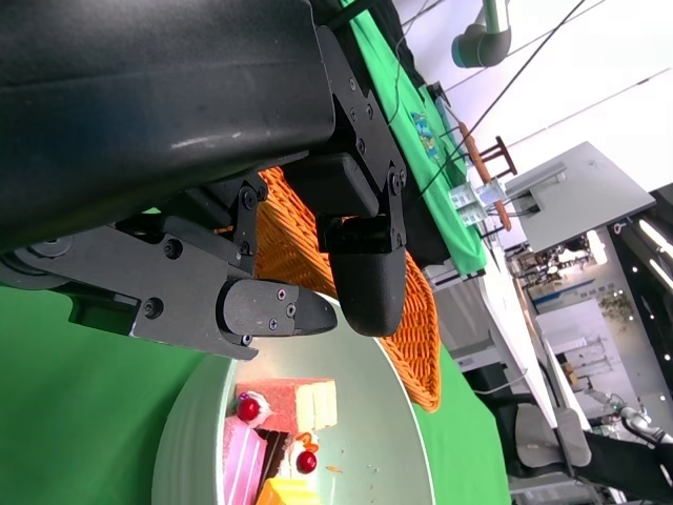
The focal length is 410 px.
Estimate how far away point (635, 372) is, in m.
4.920
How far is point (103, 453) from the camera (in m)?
0.211
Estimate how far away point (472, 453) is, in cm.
65.3
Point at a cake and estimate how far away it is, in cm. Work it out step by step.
Pixel: (302, 404)
Edge pixels: (287, 379), (287, 432)
Size in pixels = 432 − 379 = 53 px
Physical size ≈ 3.5 cm
Distance = focal length × physical size / size in pixels = 410 × 3.5 / 53 = 27.1 cm
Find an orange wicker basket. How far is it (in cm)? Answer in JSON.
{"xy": [288, 257], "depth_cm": 32.9}
